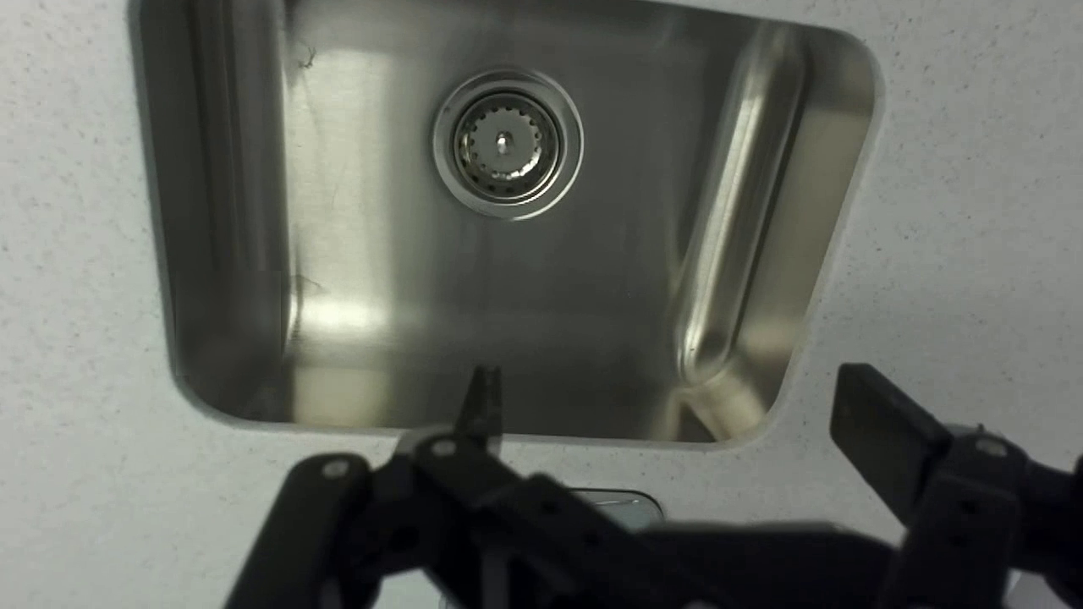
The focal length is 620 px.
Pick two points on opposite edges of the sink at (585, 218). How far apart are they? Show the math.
True span ≈ 38.6 cm
Opposite edges: (152, 203), (836, 228)
Span in the image = √((836 - 152)² + (228 - 203)²) = 684 px
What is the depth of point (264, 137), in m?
0.442
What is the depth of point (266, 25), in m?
0.416
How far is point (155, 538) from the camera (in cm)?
40.7
